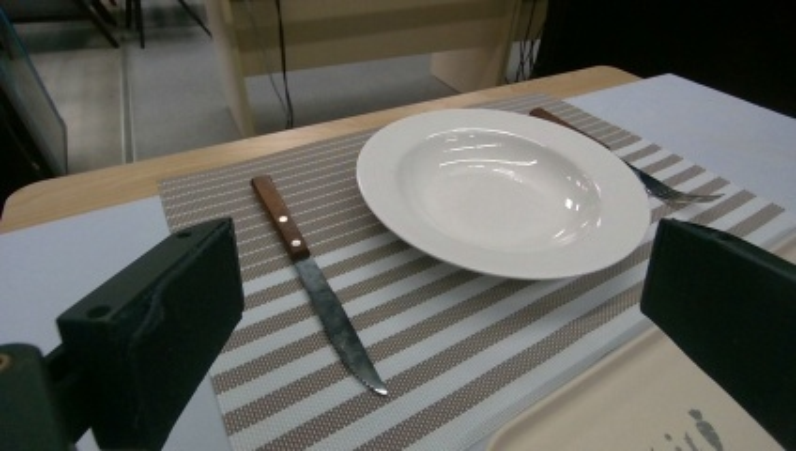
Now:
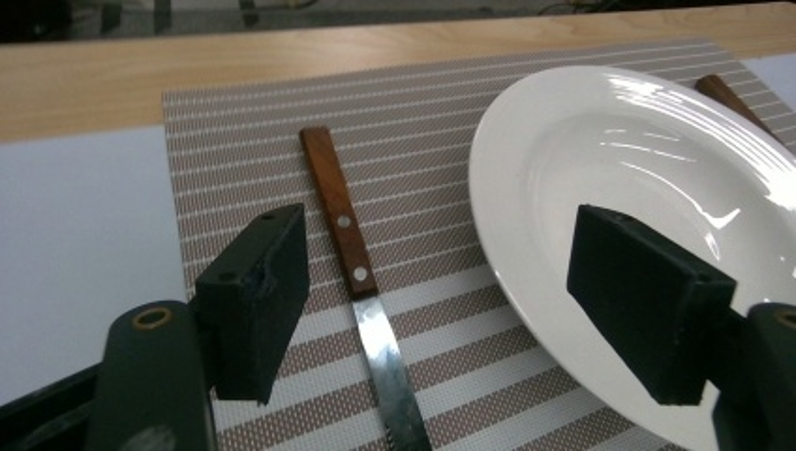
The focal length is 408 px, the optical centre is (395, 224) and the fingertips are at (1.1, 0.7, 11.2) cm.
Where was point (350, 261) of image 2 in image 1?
[289, 239]
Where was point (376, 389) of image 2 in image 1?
[314, 305]
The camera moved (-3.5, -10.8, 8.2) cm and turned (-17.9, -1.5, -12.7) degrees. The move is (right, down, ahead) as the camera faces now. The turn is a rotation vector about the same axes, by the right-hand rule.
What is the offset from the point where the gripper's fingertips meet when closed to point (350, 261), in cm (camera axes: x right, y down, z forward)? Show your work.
Same point in image 1: (289, 239)
Lens distortion: small
With the camera's turn undone = (289, 239) rotated by (17.9, 1.5, 12.7) degrees = (309, 86)
Shift in y = 86 - 261 = -175 px
Pixels from centre = 86 - 224 = -138 px
Depth = (focal length * move down - pixels from centre * move ahead) / shift = (408 * (-10.8) - (-138) * 8.2) / (-175) = (-4406.4 - (-1131.6)) / (-175) = -3274.8 / (-175) = 18.7 cm
Right of the camera = (x - centre x) * depth / focal length = (350 - 395) * 18.7 / 408 = -2.1 cm
Down from the camera = (y - centre y) * depth / focal length = (261 - 224) * 18.7 / 408 = 1.7 cm
From the fingertips = (right, down, depth) - fingertips = (-2.1, 1.7, 18.7) - (1.1, 0.7, 11.2) = (-3.2, 1.0, 7.5) cm
If I closed now, would that point be between the fingertips? no
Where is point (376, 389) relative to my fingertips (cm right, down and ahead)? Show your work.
Same point in image 1: (314, 305)
Lens distortion: small
With the camera's turn undone = (314, 305) rotated by (17.9, 1.5, 12.7) degrees = (324, 159)
Shift in y = 159 - 389 = -230 px
Pixels from centre = 159 - 224 = -65 px
Depth = (focal length * move down - pixels from centre * move ahead) / shift = (408 * (-10.8) - (-65) * 8.2) / (-230) = (-4406.4 - (-533)) / (-230) = -3873.4 / (-230) = 16.8 cm
Right of the camera = (x - centre x) * depth / focal length = (376 - 395) * 16.8 / 408 = -0.8 cm
Down from the camera = (y - centre y) * depth / focal length = (389 - 224) * 16.8 / 408 = 6.8 cm
From the fingertips = (right, down, depth) - fingertips = (-0.8, 6.8, 16.8) - (1.1, 0.7, 11.2) = (-1.9, 6.1, 5.6) cm
If I closed now, would that point be between the fingertips? no
